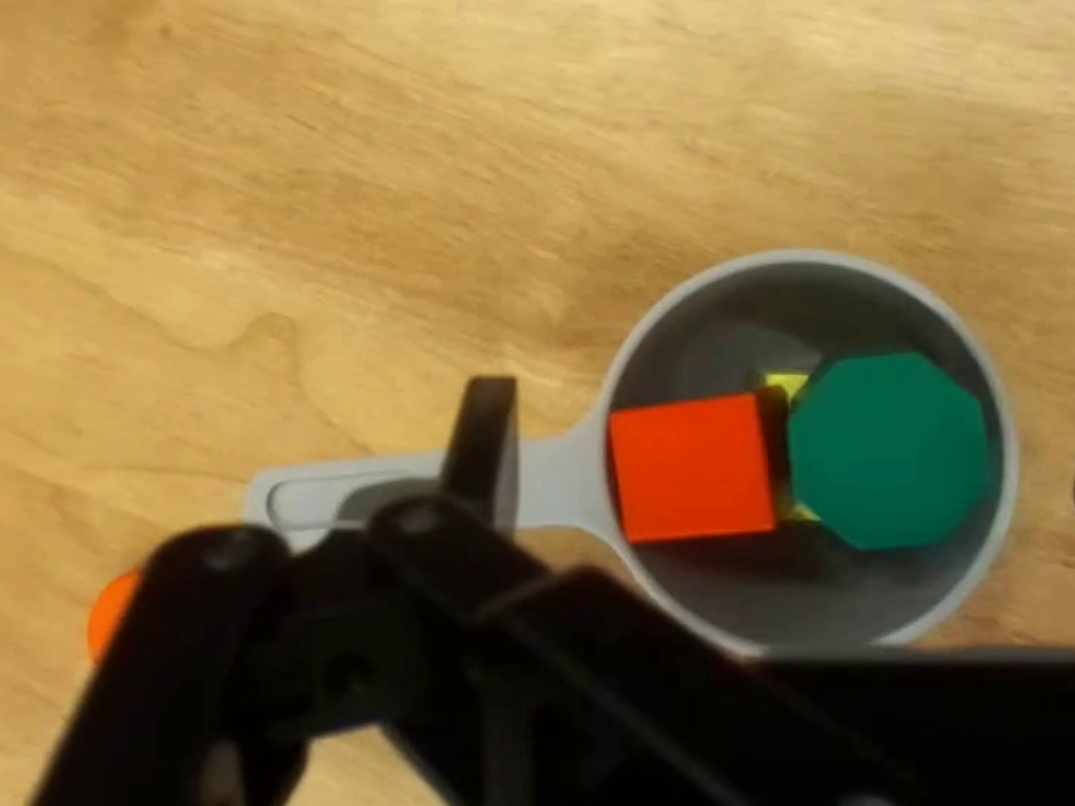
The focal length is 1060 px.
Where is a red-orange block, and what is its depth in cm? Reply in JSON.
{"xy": [690, 469], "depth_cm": 21.6}
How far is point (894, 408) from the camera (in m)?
0.211
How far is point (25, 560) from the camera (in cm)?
31.7
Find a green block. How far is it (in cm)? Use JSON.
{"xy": [889, 452], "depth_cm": 21.2}
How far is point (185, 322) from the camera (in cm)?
30.8
